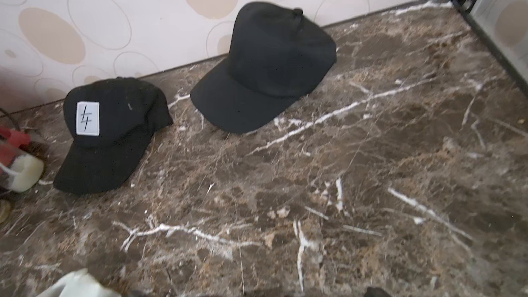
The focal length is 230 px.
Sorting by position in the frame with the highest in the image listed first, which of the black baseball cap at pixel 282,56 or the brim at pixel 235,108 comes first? The black baseball cap
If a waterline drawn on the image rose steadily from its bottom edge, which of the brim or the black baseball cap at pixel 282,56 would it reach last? The black baseball cap
